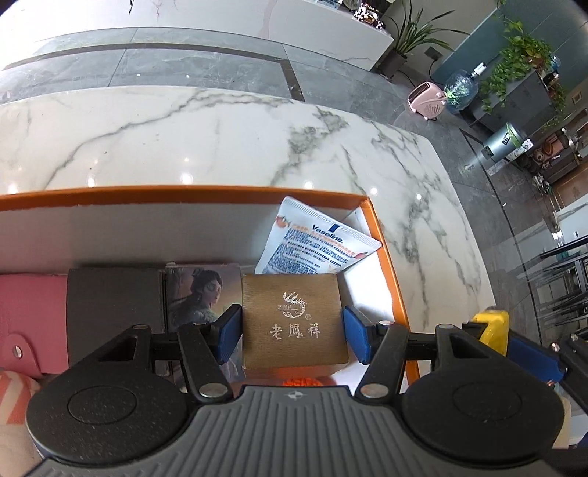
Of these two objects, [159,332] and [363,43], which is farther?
[363,43]

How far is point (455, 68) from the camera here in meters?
1.691

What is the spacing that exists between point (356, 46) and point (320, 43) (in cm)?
23.0

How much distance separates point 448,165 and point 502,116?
4.696ft

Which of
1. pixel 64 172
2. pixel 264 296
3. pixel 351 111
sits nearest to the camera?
pixel 264 296

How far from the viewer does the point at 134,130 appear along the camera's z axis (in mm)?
235

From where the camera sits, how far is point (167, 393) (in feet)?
0.179

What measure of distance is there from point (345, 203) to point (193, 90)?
269 mm

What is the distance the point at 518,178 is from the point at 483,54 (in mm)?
1660

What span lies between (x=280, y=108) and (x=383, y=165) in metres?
0.168

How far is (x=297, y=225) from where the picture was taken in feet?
0.457

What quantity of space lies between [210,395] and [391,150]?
0.435 meters

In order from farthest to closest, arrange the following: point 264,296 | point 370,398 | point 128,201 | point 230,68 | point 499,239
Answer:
point 499,239, point 230,68, point 264,296, point 128,201, point 370,398

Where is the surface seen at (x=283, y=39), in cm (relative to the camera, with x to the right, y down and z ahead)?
(-6.2, -113.2, 119.6)

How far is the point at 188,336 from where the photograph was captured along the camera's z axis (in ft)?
0.286

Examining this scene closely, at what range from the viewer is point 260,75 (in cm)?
101.3

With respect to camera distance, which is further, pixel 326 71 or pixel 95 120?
pixel 326 71

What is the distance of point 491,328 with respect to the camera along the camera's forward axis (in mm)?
106

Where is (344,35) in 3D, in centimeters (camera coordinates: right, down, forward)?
(28.6, -120.8, 122.1)

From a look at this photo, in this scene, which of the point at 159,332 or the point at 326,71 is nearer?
the point at 159,332

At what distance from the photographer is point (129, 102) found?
9.64 inches

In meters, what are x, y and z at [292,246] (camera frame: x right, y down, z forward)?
(-0.001, 0.001, 0.153)

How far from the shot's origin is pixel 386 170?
37.7cm
